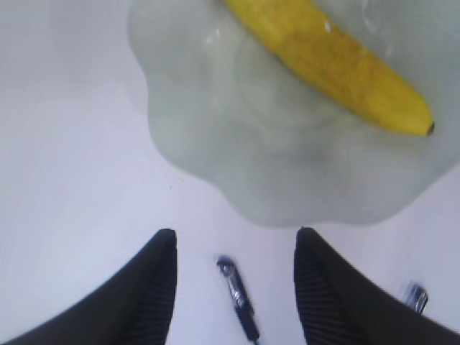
[INFO] forward TCP travel left to the banana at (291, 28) (centimeters): 14
[INFO] hand lateral shift for the banana (centimeters; count right as positive): 4
[INFO] EE-frame vertical error the banana (centimeters; use signs: + is up): 7
